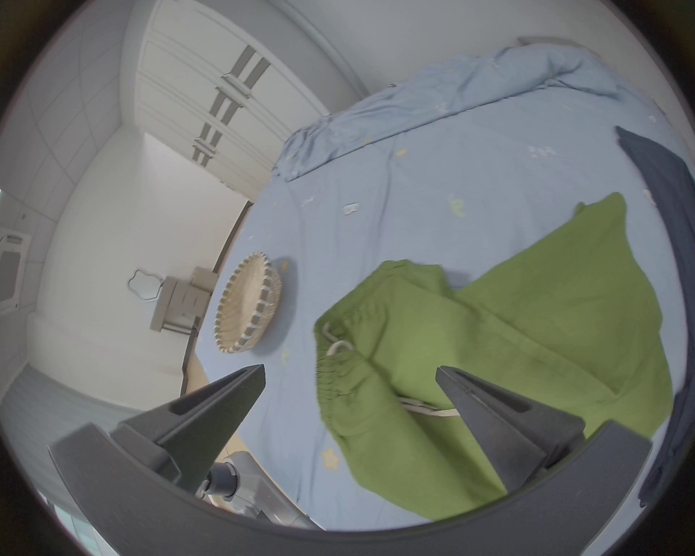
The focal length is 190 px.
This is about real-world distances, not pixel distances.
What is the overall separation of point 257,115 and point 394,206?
1337 millimetres

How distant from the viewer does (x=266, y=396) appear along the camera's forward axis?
36.7cm

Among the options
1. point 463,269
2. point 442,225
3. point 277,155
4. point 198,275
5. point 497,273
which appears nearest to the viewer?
point 497,273

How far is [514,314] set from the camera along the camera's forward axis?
16.0cm

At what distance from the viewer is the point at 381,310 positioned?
0.265 metres

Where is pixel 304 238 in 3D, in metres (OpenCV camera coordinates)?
(-0.117, -0.111, 0.506)

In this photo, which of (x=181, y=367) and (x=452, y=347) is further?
(x=181, y=367)

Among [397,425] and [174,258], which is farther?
[174,258]

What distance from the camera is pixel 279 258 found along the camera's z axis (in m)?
0.553

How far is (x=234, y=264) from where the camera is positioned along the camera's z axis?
850 mm

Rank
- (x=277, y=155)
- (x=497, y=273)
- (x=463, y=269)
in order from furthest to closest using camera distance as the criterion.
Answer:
(x=277, y=155)
(x=463, y=269)
(x=497, y=273)

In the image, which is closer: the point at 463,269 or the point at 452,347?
the point at 452,347

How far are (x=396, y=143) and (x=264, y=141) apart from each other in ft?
4.233

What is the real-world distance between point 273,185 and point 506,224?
1130mm

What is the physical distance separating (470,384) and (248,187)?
2.375m

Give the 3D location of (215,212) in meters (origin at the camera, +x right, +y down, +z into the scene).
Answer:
(-2.139, -1.065, 2.574)

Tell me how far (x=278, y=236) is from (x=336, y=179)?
0.276 meters

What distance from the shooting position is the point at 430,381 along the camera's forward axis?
0.171 meters

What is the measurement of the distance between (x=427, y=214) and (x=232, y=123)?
1611 mm

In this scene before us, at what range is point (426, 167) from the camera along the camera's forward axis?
1.090 ft

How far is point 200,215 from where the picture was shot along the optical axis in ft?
7.894

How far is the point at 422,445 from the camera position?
0.142m

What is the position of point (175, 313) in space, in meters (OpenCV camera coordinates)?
(-2.671, 0.543, 2.256)
